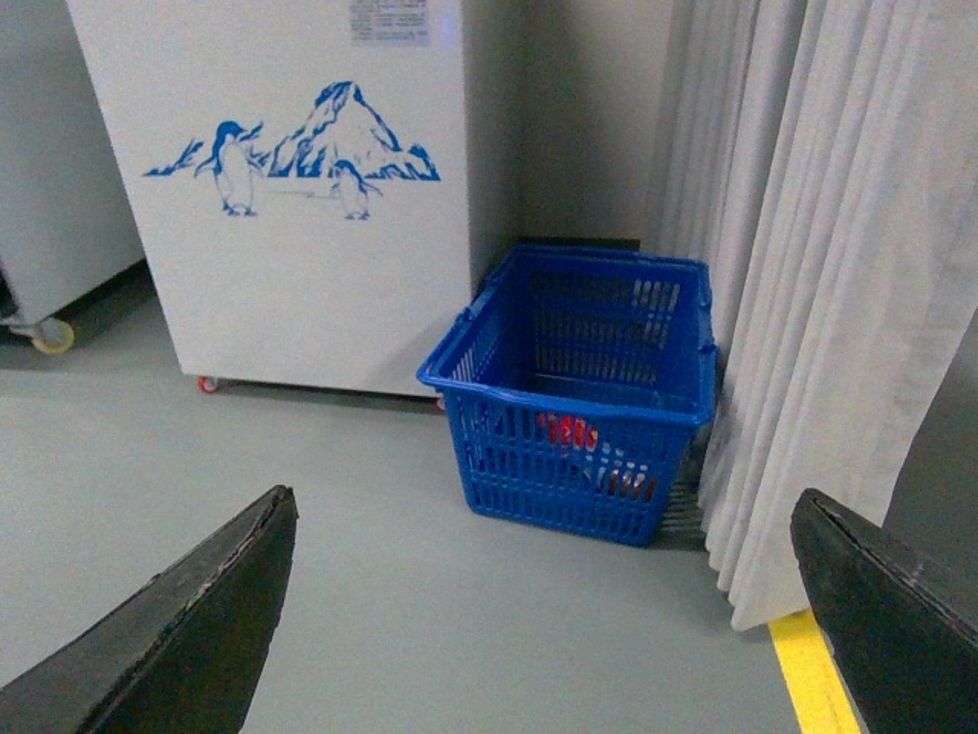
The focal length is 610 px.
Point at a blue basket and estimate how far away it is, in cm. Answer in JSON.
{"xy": [572, 375], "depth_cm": 108.4}
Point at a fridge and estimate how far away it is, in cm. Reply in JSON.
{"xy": [317, 153], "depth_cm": 78.4}
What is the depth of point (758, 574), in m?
0.605
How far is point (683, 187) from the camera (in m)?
1.017
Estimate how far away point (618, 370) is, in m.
1.056
